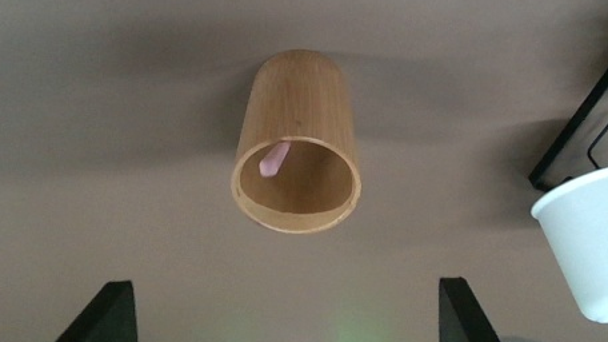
The vertical component of the wooden cylinder located at (298, 107)'s offset from the gripper axis, in the wrist image, is 3.2 cm up.
